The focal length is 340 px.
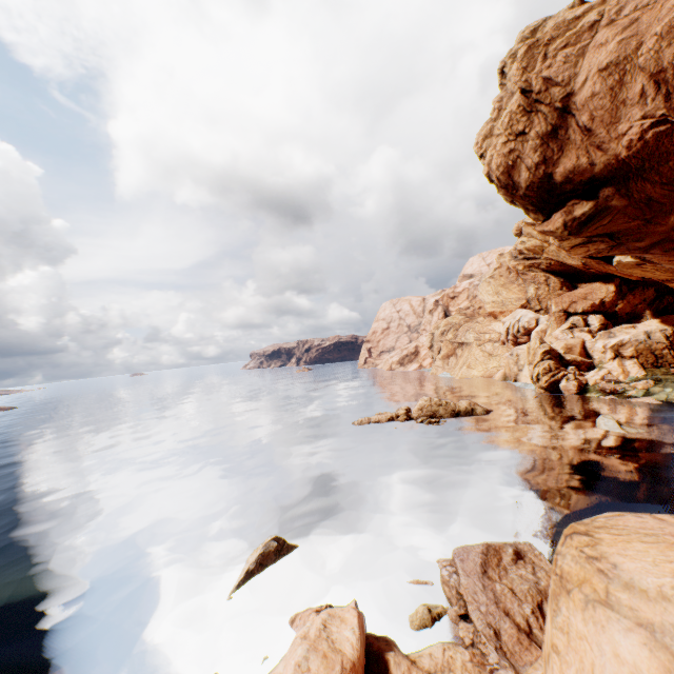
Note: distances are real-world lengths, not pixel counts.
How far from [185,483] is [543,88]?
42.0m

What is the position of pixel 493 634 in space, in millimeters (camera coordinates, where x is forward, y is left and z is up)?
(10312, -4786, -9104)

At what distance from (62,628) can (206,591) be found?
18.8ft

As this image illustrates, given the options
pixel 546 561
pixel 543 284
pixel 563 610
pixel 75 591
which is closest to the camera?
pixel 563 610

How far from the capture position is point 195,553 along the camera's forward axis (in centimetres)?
1852

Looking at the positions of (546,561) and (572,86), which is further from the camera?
(572,86)

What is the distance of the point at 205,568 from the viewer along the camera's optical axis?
17094 millimetres

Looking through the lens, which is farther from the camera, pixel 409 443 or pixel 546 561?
pixel 409 443

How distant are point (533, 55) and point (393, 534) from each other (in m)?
34.5

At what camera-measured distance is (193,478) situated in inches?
1187

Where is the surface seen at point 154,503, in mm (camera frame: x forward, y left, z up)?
(25656, 13910, -12708)

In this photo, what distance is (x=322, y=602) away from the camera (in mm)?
14008

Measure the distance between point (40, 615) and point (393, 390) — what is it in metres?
59.5

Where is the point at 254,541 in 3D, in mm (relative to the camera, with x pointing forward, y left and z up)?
(19000, 4661, -11548)

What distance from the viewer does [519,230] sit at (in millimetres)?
69438

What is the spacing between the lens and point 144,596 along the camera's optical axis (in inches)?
610

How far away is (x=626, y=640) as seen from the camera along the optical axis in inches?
128

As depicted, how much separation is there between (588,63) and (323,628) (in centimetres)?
3284

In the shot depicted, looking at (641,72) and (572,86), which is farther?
(572,86)

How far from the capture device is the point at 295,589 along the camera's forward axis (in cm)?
1498

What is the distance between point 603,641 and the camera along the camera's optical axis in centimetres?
337

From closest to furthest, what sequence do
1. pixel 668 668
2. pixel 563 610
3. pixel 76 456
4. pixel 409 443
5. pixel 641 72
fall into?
pixel 668 668, pixel 563 610, pixel 641 72, pixel 409 443, pixel 76 456

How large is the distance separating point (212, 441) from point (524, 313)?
63577 millimetres
